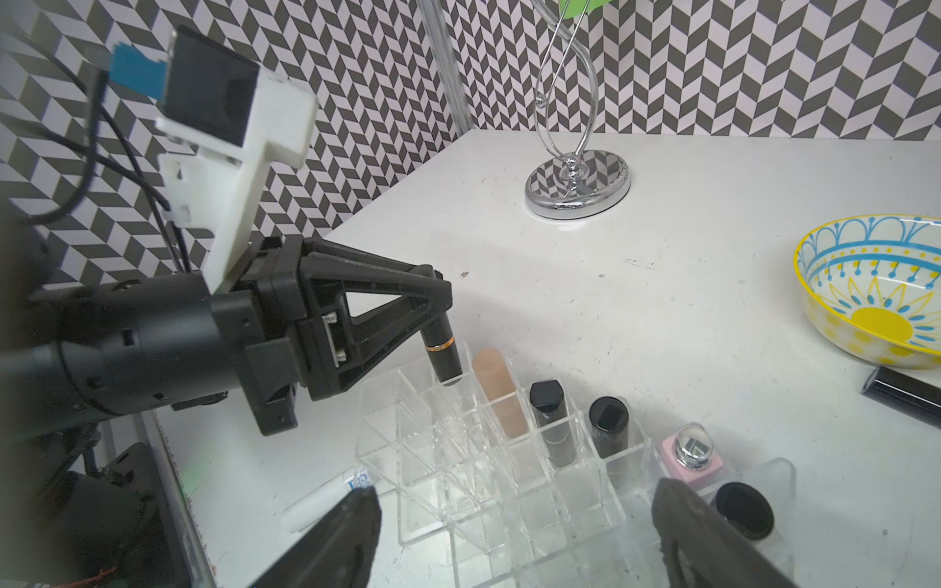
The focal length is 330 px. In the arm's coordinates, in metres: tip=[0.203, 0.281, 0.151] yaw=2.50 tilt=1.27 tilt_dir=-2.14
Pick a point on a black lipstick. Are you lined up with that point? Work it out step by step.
Black lipstick: pixel (442, 356)
Spot straight below the gripper: (563, 583)
Offset right in the image ≈ -0.058 m
Offset up in the image ≈ 0.105 m
Image right, in the arm's axes = (cos(yaw), sin(yaw)) = (cos(2.50), sin(2.50)) = (-0.801, 0.598)
Image up, in the arm's axes = (-sin(yaw), cos(yaw)) = (-0.598, -0.801)
Move = offset right * image right + offset up * image up = -0.058 * (-0.801, 0.598) + 0.105 * (-0.598, -0.801) = (-0.016, -0.119) m
New position = tip + move = (0.203, 0.281) + (-0.016, -0.119) = (0.187, 0.162) m
Length of the move = sqrt((-0.016)^2 + (-0.119)^2) = 0.120 m
Lined up (within 0.02 m)? 0.120 >= 0.02, so no
